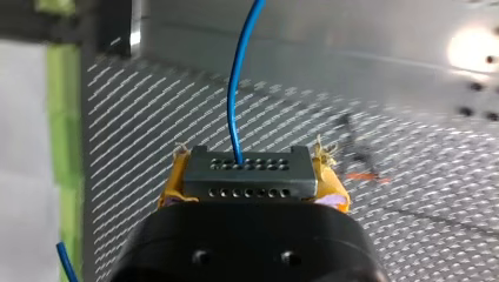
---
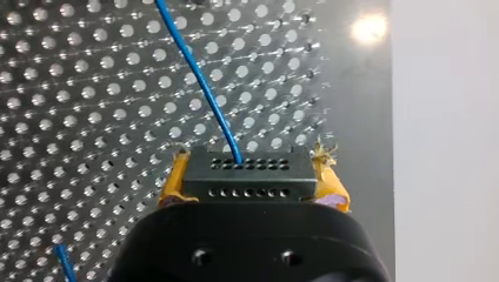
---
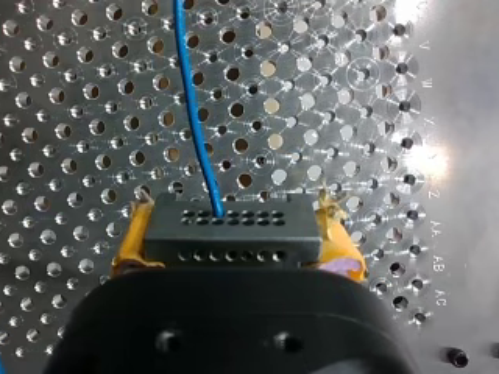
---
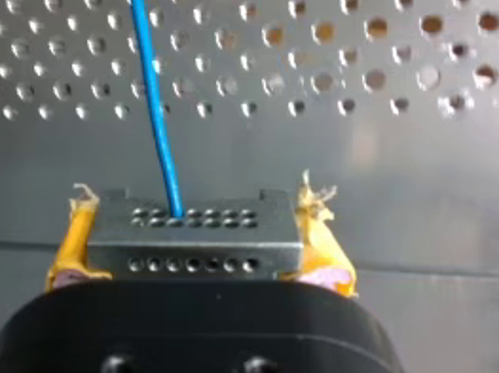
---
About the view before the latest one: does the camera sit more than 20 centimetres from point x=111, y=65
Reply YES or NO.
YES.

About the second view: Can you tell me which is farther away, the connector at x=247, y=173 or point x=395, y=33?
Point x=395, y=33.

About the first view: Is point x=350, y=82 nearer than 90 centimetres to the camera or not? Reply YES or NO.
YES.

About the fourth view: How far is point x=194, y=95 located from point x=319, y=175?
6 centimetres.

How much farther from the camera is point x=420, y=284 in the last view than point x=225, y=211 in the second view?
16 centimetres.

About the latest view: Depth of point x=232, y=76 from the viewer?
24 centimetres.

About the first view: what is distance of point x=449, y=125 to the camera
42 centimetres.

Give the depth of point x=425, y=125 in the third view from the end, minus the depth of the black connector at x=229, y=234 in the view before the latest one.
18 centimetres.

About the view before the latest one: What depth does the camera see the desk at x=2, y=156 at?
27 centimetres.

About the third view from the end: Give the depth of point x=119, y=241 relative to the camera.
31 centimetres.

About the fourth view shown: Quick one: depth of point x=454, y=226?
24 centimetres.

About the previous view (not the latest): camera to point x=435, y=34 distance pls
25 centimetres.

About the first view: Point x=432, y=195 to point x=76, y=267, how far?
58 centimetres.

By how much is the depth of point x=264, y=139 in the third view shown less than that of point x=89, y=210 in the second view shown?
4 centimetres.

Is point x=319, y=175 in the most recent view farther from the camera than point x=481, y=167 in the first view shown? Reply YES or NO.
NO.

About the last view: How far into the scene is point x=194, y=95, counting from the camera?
25 centimetres.

